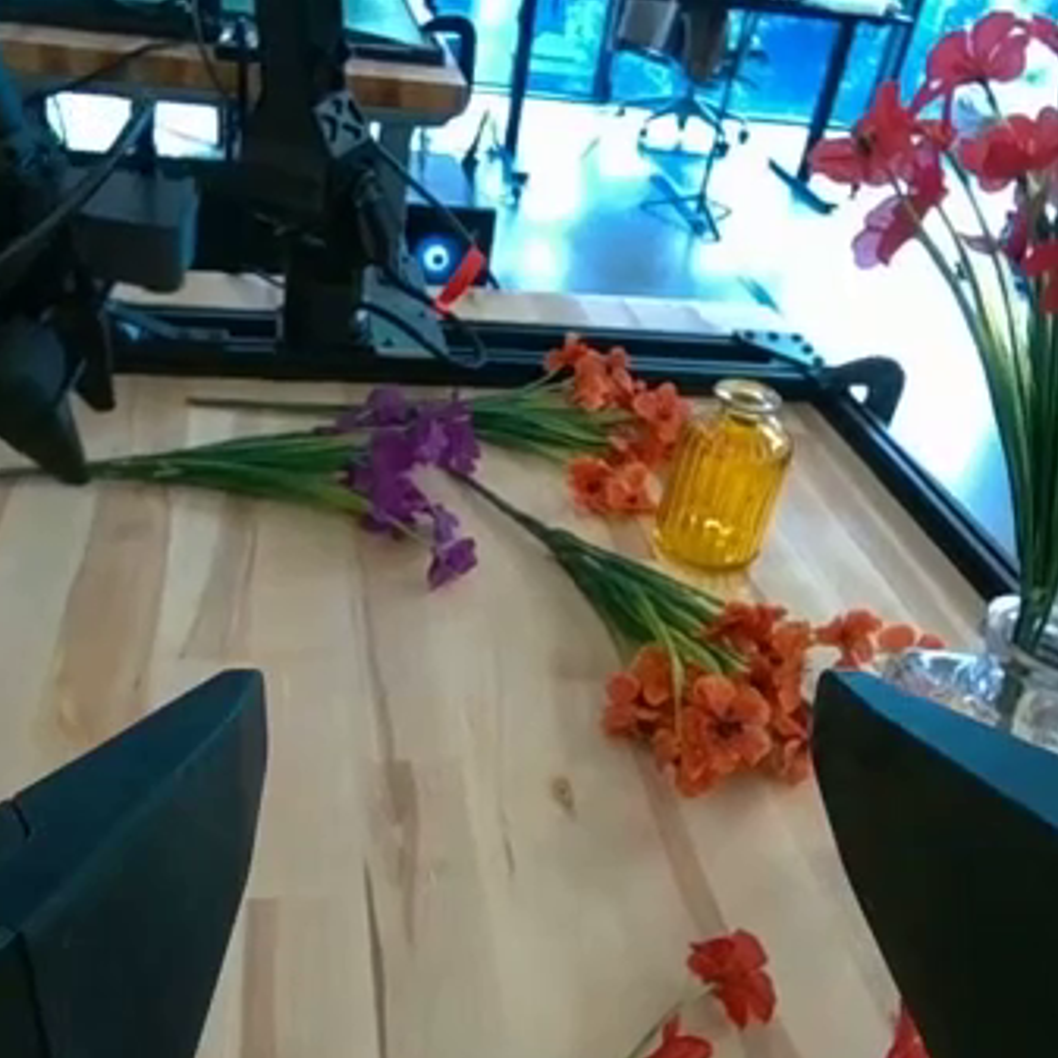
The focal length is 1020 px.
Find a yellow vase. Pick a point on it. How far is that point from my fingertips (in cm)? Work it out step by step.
Where the fingertips would meet: at (568, 724), depth: about 10.9 cm
Yellow vase: at (729, 469), depth: about 54.2 cm
Forward = object depth - fingertip depth = 54.2 - 10.9 = 43.3 cm
Right of the fingertips: about 12.8 cm
Down from the fingertips: about -6.1 cm
Straight-line distance = sqrt(forward^2 + right^2 + down^2) = sqrt(43.3^2 + 12.8^2 + (-6.1)^2) = 45.6 cm
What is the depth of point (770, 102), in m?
4.526
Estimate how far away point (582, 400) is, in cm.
67.2
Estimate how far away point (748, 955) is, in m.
0.341
